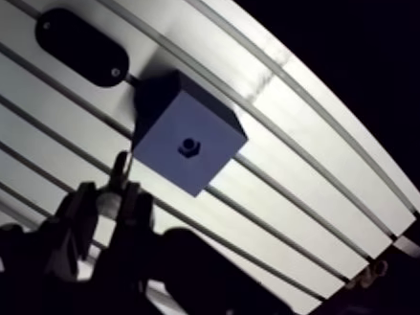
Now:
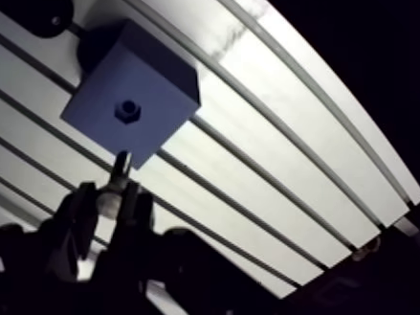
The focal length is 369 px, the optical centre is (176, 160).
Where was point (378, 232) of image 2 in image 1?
[390, 241]
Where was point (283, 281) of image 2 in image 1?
[309, 296]
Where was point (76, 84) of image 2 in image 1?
[131, 128]
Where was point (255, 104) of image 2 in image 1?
[282, 138]
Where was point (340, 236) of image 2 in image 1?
[357, 248]
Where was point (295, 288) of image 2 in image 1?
[319, 301]
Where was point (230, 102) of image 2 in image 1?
[262, 138]
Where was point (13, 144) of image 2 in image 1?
[68, 183]
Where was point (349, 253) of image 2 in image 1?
[366, 264]
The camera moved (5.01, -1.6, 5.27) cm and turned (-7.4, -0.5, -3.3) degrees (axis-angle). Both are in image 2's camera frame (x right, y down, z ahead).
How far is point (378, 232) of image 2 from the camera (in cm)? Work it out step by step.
In image 1: (390, 241)
Lens distortion: too large to triangulate
Depth by eye: about 42.9 cm
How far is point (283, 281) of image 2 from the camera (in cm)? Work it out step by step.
In image 1: (309, 296)
Lens distortion: too large to triangulate
Depth by eye: about 48.6 cm
